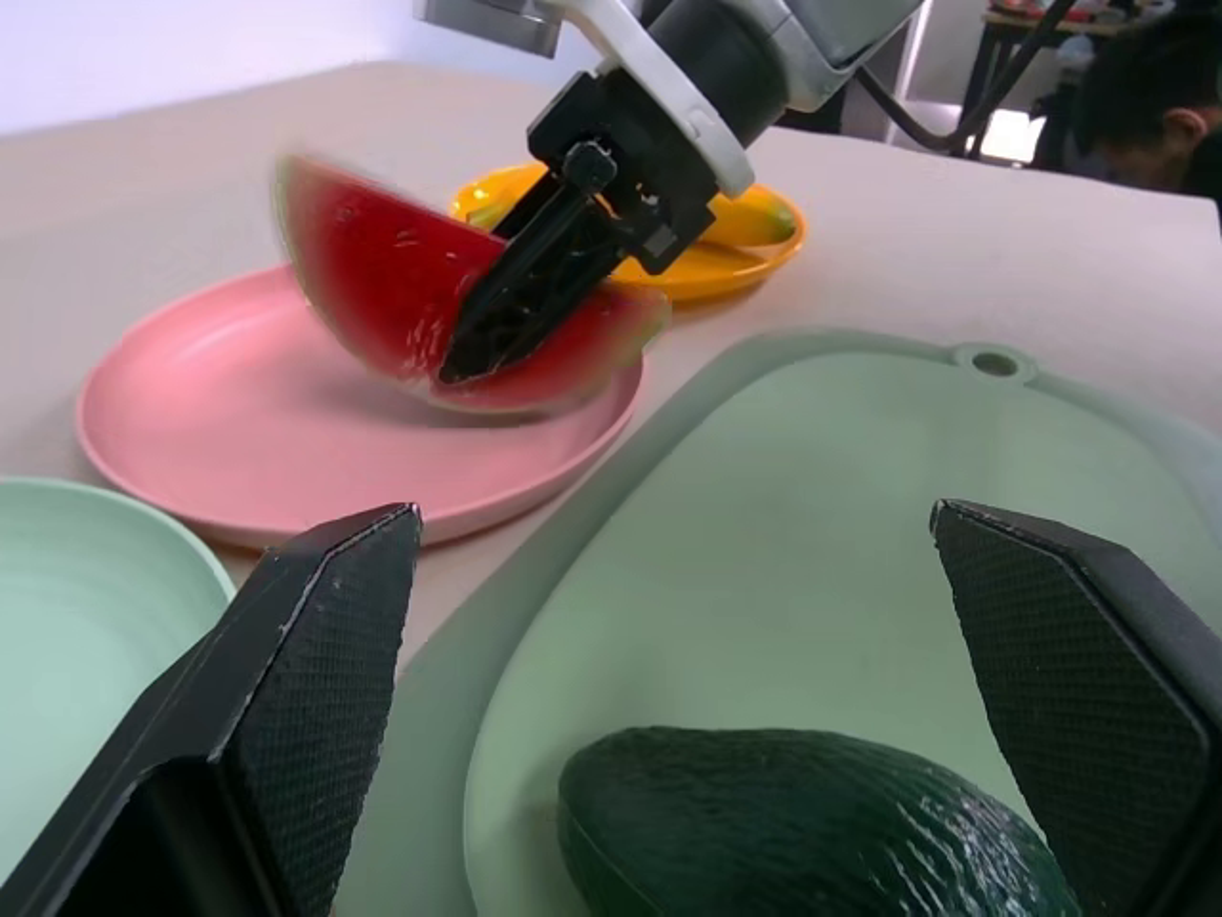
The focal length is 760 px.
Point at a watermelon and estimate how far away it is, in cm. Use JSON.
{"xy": [442, 308], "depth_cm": 25.0}
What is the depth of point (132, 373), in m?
0.28
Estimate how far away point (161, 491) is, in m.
0.23
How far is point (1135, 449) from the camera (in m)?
0.29
